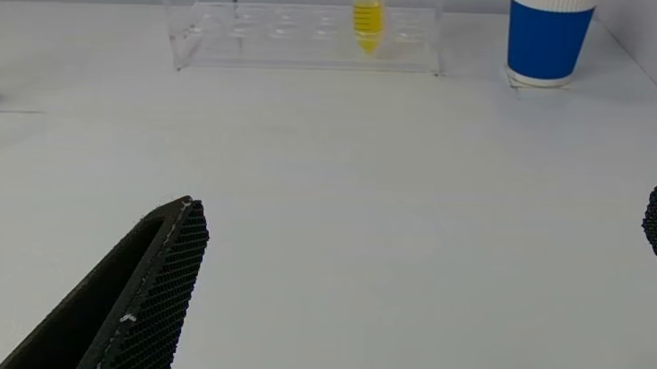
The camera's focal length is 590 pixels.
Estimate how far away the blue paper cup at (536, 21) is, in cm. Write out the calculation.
Physical span ≈ 6.3 cm
Edges: (509, 19), (587, 26)
Span in the image = sqrt((587 - 509)^2 + (26 - 19)^2) = 78 px
Distance = focal length * physical span / span in the image = 590 * 6.3 / 78 = 47.7 cm
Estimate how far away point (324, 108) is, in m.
0.462
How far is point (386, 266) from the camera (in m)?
0.319
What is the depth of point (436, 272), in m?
0.316
